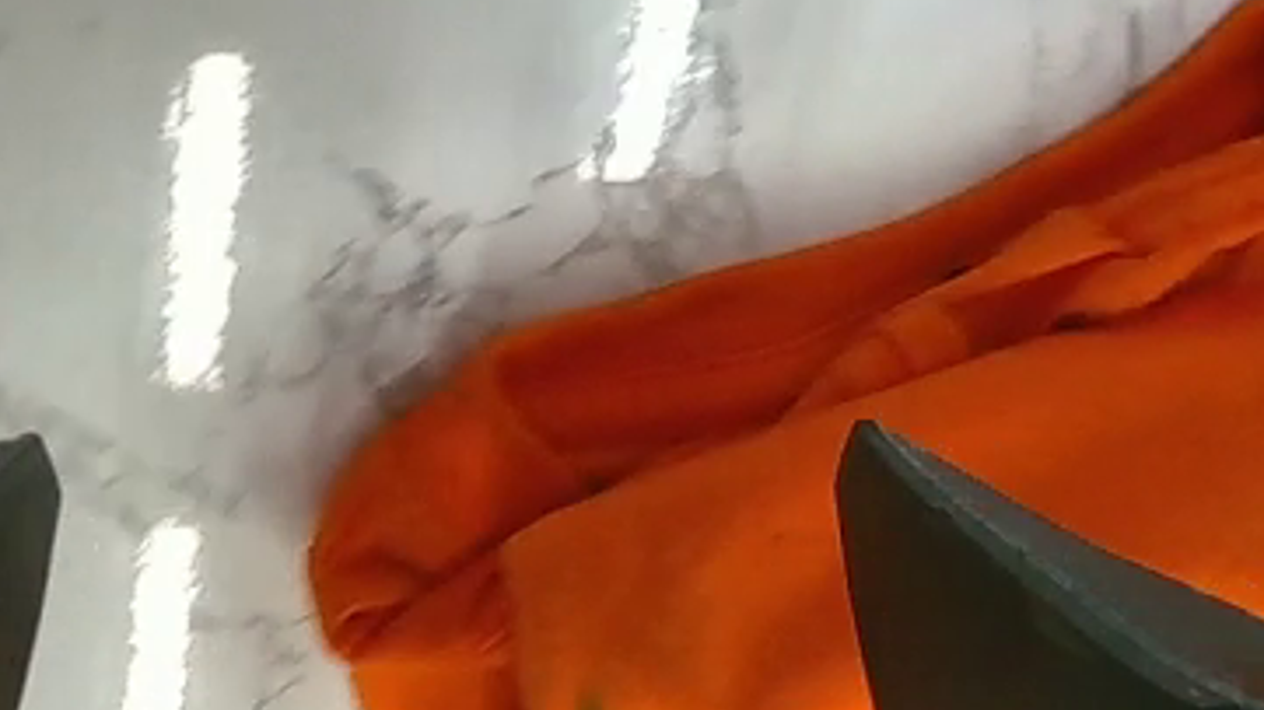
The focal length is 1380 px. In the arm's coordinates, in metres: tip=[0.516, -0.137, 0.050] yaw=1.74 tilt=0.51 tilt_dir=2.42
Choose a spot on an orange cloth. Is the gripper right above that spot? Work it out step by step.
Orange cloth: pixel (579, 578)
Where the gripper would land: (339, 306)
Error right in the image ≈ 0.018 m
Error up in the image ≈ -0.026 m
Image right, in the arm's axes = (cos(yaw), sin(yaw)) = (cos(1.74), sin(1.74)) = (-0.168, 0.986)
Image up, in the arm's axes = (-sin(yaw), cos(yaw)) = (-0.986, -0.168)
Move = error right × image right + error up × image up = 0.018 × (-0.168, 0.986) + (-0.026) × (-0.986, -0.168) = (0.023, 0.022) m
Goal = tip + move = (0.516, -0.137) + (0.023, 0.022) = (0.539, -0.115) m
Distance to move = √(0.023² + 0.022²) = 0.032 m
Lined up (within 0.02 m)? 0.032 ≥ 0.02, so no
